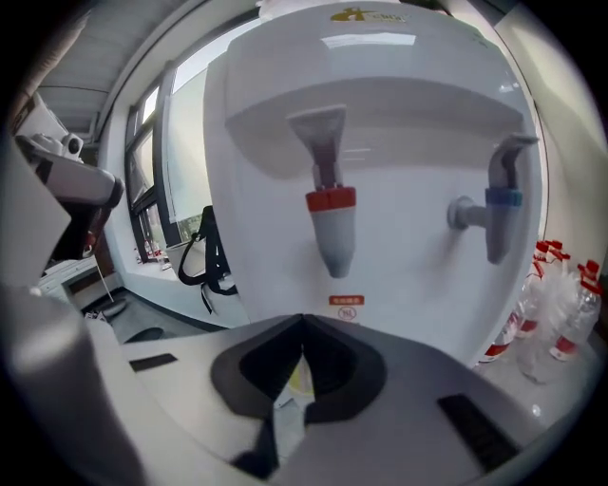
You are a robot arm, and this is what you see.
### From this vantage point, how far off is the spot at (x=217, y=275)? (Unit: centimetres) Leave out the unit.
50.8

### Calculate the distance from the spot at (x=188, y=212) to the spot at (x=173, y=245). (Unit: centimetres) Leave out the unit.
34.9

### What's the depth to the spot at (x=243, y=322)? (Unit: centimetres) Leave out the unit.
63.2

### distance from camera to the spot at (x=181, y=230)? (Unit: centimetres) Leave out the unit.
102.4

